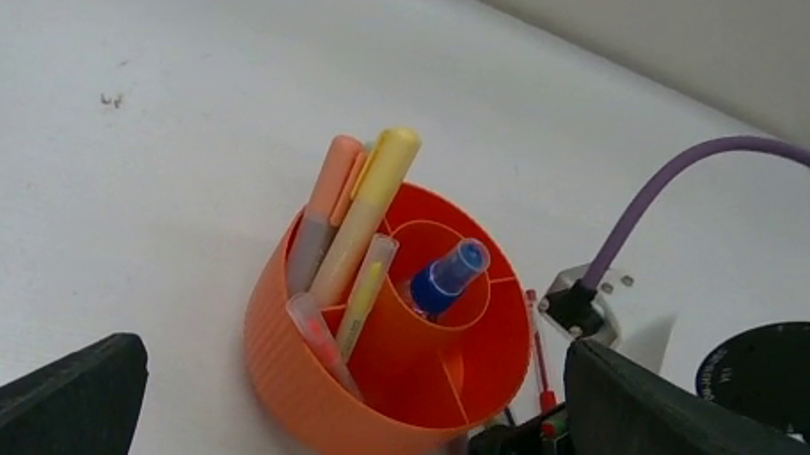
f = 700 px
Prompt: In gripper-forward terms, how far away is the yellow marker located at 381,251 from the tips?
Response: 127 millimetres.

